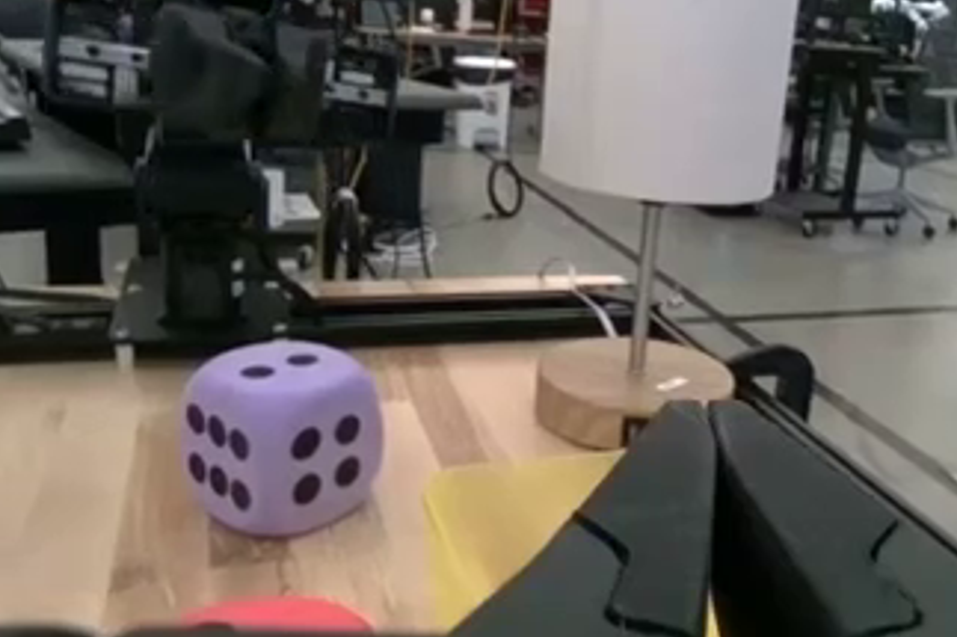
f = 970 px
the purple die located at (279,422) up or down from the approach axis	down
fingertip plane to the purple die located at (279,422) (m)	0.330
